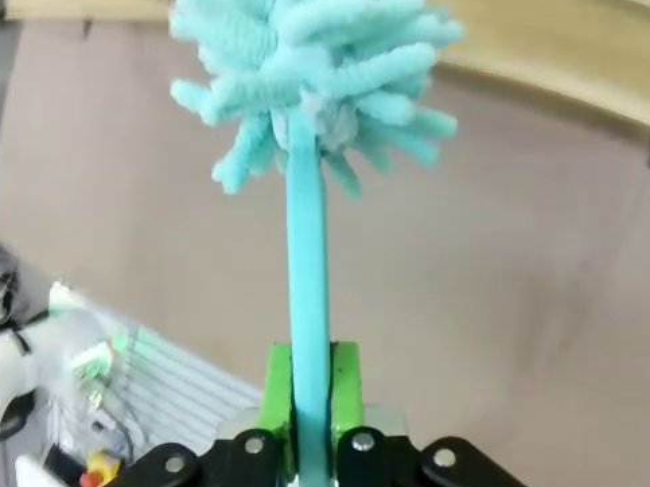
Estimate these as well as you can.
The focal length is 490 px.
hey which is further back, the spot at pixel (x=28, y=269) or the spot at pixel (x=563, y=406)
the spot at pixel (x=28, y=269)
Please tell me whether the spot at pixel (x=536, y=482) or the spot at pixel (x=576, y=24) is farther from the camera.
the spot at pixel (x=536, y=482)
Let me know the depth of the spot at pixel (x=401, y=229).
523 millimetres
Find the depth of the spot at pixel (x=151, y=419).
862 millimetres
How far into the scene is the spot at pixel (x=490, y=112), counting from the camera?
476 millimetres
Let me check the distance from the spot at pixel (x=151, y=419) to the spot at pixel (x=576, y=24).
919 millimetres
